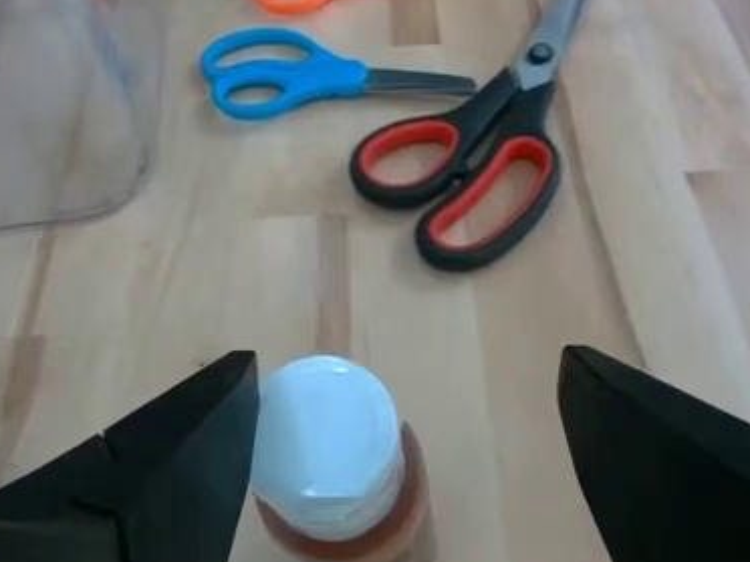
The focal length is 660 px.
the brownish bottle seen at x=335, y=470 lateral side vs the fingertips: left
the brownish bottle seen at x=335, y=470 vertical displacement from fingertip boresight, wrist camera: 1.1 cm down
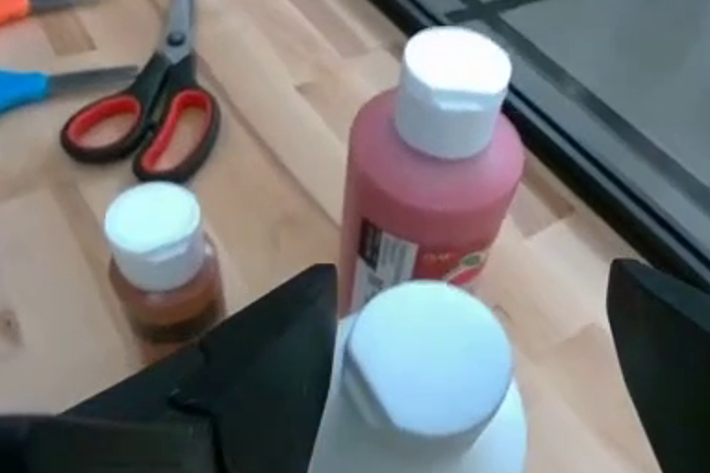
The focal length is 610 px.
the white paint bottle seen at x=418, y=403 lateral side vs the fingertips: left
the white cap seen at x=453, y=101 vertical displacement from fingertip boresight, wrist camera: 2.6 cm up
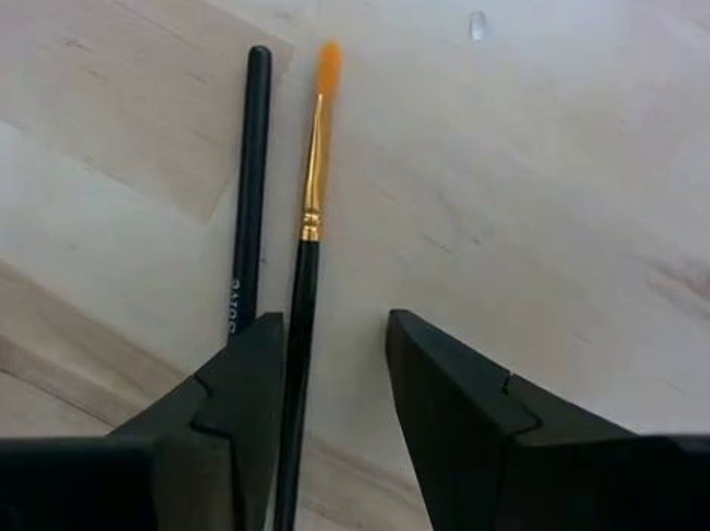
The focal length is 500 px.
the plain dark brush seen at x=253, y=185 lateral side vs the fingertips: left
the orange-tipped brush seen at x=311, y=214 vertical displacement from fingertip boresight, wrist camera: 2.7 cm up
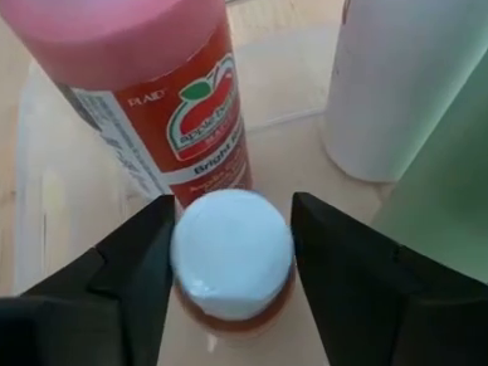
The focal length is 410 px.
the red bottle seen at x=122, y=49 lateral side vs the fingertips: left
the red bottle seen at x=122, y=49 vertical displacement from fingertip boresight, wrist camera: 4.6 cm up
